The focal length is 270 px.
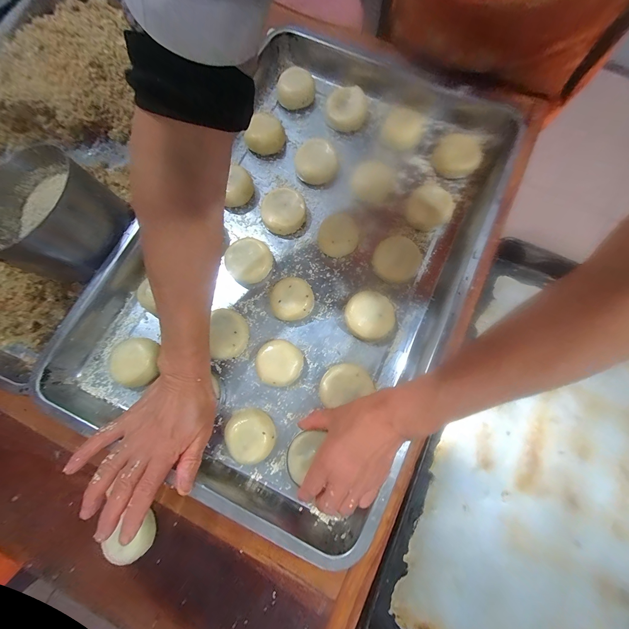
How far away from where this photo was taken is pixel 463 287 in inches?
12.37

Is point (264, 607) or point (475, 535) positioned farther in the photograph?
point (475, 535)

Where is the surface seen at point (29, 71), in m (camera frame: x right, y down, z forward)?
(-0.426, -0.362, 0.408)

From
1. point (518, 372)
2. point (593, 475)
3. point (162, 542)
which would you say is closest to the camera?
point (518, 372)

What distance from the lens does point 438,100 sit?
422 mm

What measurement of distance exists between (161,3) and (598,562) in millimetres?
732

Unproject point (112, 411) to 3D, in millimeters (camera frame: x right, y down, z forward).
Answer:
(-232, 112, 315)

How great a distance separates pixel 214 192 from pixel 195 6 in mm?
105

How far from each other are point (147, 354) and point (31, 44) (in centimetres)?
52.5

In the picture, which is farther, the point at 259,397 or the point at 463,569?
the point at 463,569

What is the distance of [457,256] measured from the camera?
34.9cm

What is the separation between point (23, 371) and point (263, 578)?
0.382 metres

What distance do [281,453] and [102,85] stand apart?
23.89 inches

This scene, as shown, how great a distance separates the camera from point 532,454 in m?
0.405

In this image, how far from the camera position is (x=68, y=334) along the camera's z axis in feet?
0.996

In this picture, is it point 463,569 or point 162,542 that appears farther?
point 463,569

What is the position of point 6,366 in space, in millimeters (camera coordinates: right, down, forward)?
(-376, 63, 333)

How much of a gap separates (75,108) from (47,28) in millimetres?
138

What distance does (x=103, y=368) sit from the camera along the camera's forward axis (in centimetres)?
33.0

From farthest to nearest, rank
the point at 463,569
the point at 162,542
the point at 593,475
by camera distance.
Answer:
the point at 593,475 → the point at 463,569 → the point at 162,542

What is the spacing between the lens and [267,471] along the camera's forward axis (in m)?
0.309

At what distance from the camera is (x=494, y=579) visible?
1.206ft

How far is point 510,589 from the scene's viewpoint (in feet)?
1.202
